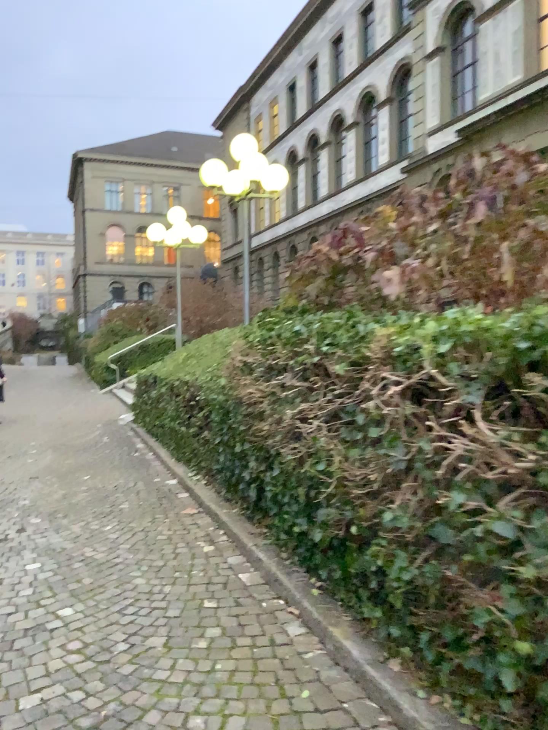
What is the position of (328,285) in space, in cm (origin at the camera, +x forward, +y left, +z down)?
(442, -41, -53)

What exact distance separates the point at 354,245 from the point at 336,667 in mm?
2457

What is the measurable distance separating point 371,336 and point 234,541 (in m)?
1.99

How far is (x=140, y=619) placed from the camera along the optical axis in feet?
10.3

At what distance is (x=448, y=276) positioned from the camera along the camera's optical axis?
12.1 feet

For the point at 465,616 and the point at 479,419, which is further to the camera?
the point at 479,419

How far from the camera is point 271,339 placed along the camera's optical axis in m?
4.20

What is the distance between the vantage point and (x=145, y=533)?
14.7 ft

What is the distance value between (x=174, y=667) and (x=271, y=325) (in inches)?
93.2

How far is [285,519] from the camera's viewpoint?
3.68 m

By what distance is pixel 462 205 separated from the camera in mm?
3545

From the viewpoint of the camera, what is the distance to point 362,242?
3875 millimetres

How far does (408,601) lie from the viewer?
8.44ft

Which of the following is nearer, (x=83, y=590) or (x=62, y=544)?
(x=83, y=590)

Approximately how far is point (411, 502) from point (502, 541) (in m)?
0.52

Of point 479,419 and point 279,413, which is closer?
point 479,419

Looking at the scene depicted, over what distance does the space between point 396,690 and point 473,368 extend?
1.29m

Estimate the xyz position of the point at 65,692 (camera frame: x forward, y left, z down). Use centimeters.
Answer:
(248, 85, 138)

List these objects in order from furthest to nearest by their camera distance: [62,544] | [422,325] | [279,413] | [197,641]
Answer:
[62,544]
[279,413]
[197,641]
[422,325]

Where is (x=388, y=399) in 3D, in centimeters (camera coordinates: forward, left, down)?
(261, -50, 18)

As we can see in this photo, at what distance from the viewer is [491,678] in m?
2.04

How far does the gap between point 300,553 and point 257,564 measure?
352 millimetres

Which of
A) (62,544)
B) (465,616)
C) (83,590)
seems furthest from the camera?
(62,544)
